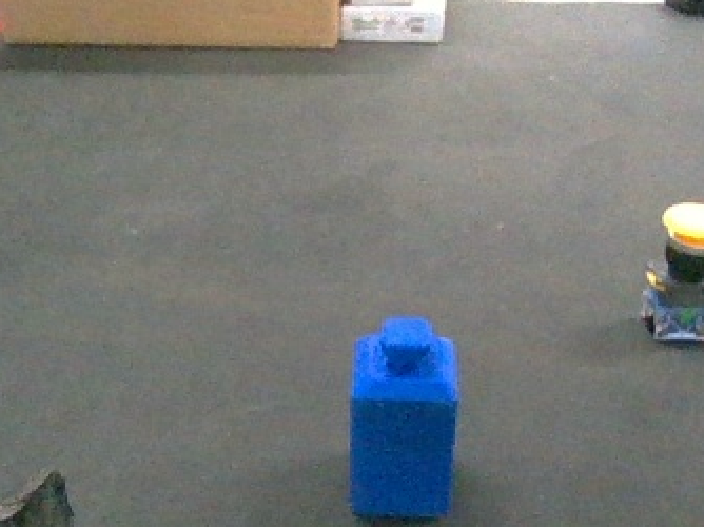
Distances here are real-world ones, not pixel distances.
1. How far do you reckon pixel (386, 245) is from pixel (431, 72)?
around 0.48 meters
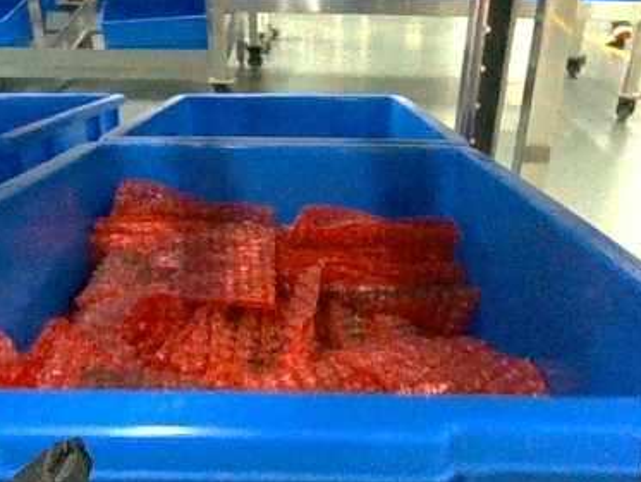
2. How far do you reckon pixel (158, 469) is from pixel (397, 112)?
around 0.89 meters
